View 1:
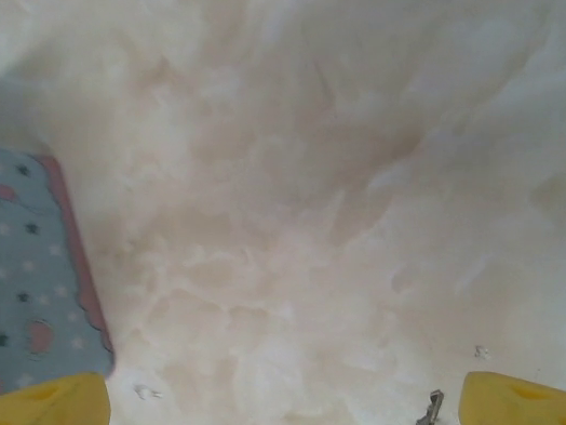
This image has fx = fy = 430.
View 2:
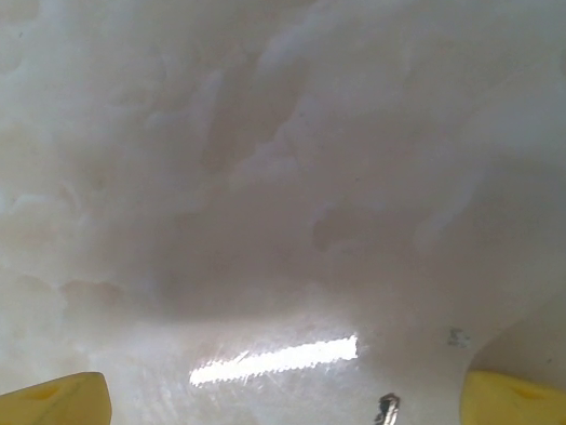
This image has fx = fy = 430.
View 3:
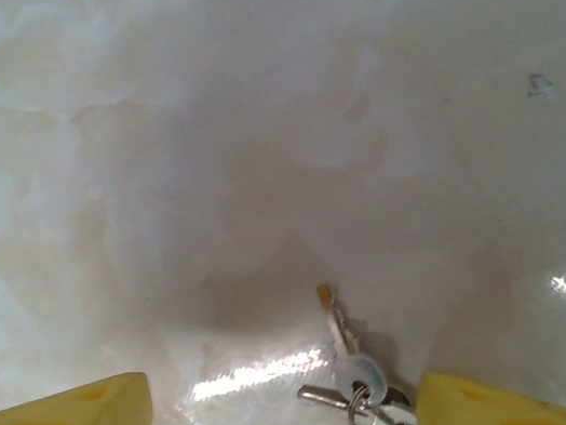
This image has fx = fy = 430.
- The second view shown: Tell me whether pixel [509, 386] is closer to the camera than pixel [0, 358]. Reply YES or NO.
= YES
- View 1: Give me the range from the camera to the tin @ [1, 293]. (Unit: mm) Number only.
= 172
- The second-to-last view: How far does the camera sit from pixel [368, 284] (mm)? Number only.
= 91
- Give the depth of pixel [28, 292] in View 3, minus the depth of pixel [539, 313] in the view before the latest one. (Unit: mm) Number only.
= 31
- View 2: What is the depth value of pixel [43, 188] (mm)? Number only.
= 107
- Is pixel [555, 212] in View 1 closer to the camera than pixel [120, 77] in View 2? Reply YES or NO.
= NO
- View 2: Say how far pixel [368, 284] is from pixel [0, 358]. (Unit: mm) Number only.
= 114
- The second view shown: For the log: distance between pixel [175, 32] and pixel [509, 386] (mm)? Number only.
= 97
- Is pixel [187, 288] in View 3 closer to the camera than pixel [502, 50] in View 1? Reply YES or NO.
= YES
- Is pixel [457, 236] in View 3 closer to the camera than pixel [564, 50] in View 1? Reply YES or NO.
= YES
